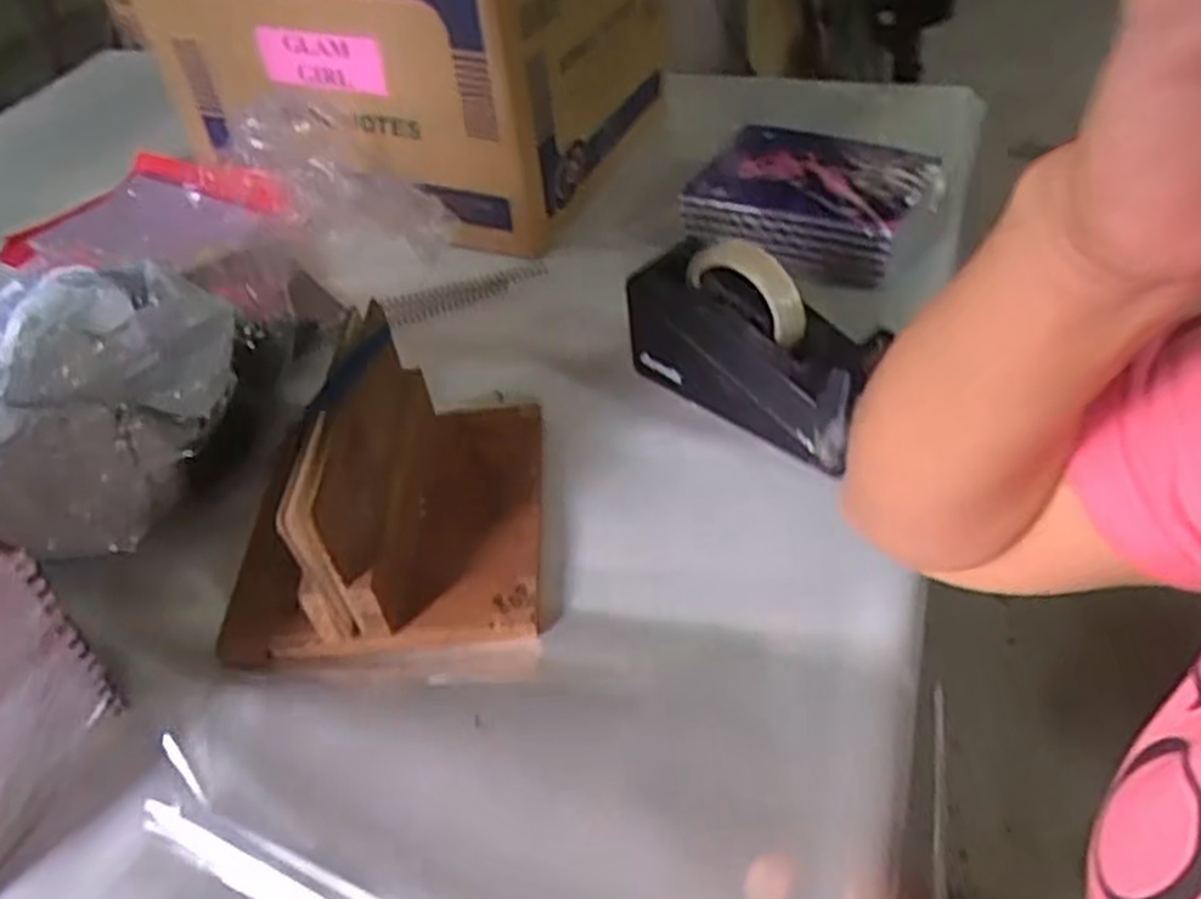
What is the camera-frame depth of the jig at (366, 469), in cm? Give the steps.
Edge pixels: (373, 300), (373, 656)
Actual size across the view ≈ 23.4 cm
Size in pixels = 656 - 300 = 356 px
Focal length ≈ 940 px
Distance = focal length · actual size / size in pixels = 940 · 23.4 / 356 = 61.8 cm
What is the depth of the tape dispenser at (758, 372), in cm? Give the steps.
Edge pixels: (630, 275), (857, 398)
Actual size across the view ≈ 18.8 cm
Size in pixels = √((857 - 630)² + (398 - 275)²) = 258 px
Distance = focal length · actual size / size in pixels = 940 · 18.8 / 258 = 68.5 cm
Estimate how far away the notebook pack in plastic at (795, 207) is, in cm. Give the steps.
Edge pixels: (703, 167), (936, 211)
Actual size across the view ≈ 22.3 cm
Size in pixels = √((936 - 703)² + (211 - 167)²) = 237 px
Distance = focal length · actual size / size in pixels = 940 · 22.3 / 237 = 88.4 cm
